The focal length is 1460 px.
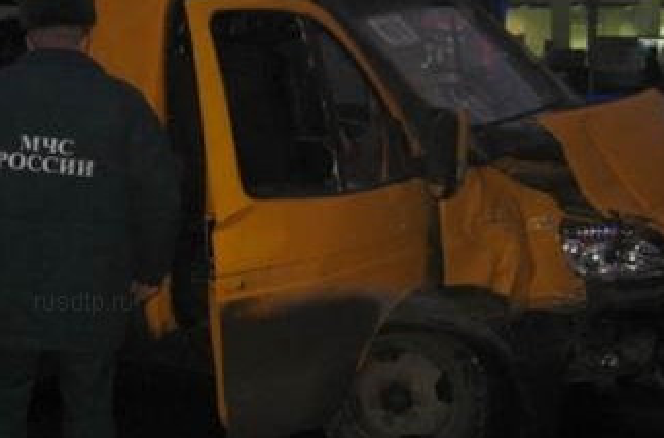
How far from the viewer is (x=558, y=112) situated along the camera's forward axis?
622 centimetres

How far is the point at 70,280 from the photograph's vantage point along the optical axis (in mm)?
4350

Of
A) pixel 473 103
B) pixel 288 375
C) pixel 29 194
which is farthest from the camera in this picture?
pixel 473 103

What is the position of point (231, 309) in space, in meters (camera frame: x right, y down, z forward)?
(-0.34, 0.30, 4.91)

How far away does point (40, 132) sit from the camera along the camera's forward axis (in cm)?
431

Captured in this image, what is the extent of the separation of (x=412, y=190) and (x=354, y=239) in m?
0.35

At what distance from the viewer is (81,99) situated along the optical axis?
4.35 meters

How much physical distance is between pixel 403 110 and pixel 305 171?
44 centimetres

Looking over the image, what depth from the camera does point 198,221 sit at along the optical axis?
223 inches

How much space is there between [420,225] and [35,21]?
5.91 feet

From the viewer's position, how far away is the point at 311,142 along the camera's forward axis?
5622 millimetres

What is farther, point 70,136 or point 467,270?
point 467,270

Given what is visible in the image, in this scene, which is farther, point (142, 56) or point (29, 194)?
point (142, 56)

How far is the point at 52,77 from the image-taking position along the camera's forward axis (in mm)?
4359

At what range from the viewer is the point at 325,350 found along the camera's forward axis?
17.3 feet

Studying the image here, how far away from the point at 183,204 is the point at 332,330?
32.8 inches

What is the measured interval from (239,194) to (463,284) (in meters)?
1.05

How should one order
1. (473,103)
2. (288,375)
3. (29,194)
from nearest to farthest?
(29,194) → (288,375) → (473,103)

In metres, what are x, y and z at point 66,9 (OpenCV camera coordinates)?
(-0.81, -0.64, 4.44)

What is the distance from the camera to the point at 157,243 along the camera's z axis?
4522mm

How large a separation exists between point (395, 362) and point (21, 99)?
6.73 feet

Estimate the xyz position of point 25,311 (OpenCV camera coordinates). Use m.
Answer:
(-0.92, 0.28, 4.34)
